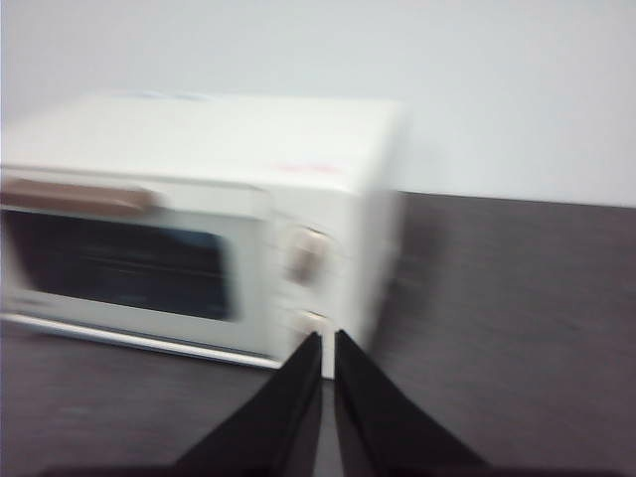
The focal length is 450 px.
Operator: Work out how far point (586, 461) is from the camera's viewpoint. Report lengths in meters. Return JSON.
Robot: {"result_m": 0.33}
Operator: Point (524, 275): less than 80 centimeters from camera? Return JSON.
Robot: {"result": true}
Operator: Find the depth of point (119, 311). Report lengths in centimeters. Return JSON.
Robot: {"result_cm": 40}
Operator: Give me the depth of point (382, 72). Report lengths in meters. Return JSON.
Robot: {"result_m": 0.65}
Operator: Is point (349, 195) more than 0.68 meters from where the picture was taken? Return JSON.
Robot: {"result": false}
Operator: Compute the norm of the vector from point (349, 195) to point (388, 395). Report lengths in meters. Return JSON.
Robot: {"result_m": 0.20}
